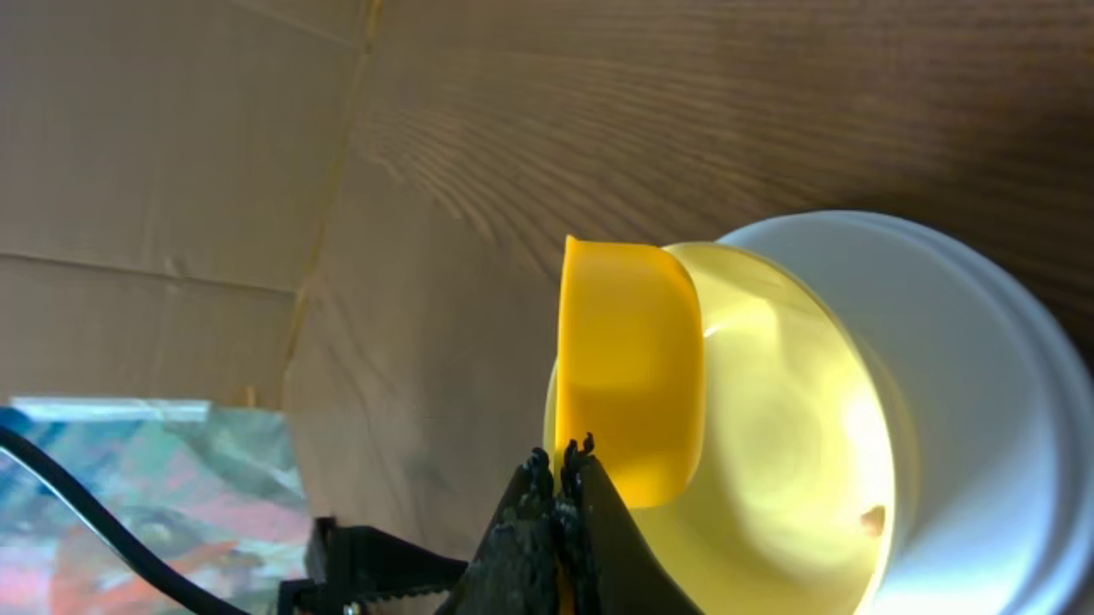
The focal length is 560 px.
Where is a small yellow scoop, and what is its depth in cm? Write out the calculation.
Pixel: (633, 373)
Edge pixels: (559, 371), (702, 377)
Size in pixels = √((702 - 559)² + (377 - 371)²) = 143 px
Physical size ≈ 3.0 cm
Distance = focal length · physical size / size in pixels = 560 · 3.0 / 143 = 11.7 cm
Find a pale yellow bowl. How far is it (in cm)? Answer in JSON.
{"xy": [770, 540], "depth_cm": 17.0}
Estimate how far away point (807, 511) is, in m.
0.162
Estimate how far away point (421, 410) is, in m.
0.489
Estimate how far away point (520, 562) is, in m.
0.063
